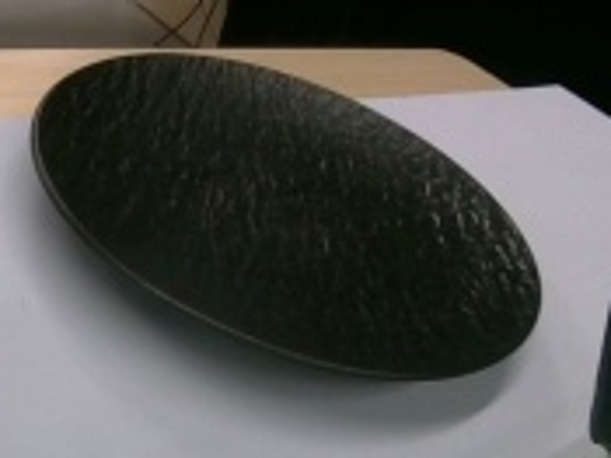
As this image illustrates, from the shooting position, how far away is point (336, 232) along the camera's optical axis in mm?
320

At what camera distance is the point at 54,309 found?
0.756 ft

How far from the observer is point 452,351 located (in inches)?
10.31

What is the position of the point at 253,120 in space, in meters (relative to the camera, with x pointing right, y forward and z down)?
(-0.026, 0.365, -0.051)

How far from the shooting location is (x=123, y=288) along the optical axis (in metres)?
0.25

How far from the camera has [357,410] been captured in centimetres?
24.9

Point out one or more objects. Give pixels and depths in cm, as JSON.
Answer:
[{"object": "plate", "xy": [284, 211], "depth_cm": 31.9}]

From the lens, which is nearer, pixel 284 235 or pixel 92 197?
pixel 92 197

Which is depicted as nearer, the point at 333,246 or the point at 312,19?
the point at 333,246

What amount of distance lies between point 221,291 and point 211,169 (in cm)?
8.6

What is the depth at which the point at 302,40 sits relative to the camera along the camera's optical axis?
159.9cm

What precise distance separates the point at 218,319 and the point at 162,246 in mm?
45

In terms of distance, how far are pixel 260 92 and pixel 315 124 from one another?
32 millimetres

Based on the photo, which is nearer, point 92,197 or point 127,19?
point 92,197

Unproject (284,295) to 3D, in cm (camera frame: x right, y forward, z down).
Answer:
(-0.8, 26.7, 2.3)

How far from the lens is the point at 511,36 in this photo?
133.1cm

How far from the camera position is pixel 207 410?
0.22 meters

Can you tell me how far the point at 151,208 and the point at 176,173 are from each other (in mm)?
33
